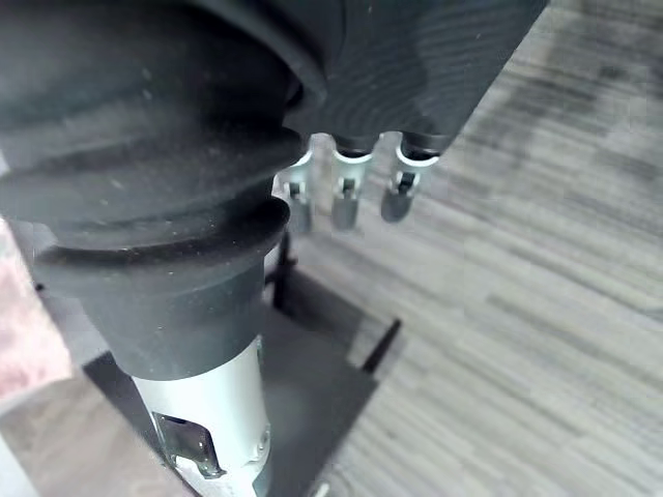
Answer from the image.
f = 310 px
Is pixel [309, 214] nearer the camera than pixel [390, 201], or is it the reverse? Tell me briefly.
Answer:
Pixel [390, 201], I think.
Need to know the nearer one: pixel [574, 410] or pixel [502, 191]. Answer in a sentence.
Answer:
It's pixel [502, 191].
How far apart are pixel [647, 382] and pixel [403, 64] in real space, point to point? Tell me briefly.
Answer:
80 cm
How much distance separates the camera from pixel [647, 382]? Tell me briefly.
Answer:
55 cm.
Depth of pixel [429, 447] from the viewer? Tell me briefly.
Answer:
Close to 104 cm.
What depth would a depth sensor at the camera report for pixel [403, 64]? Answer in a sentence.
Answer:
The depth is 7 cm.
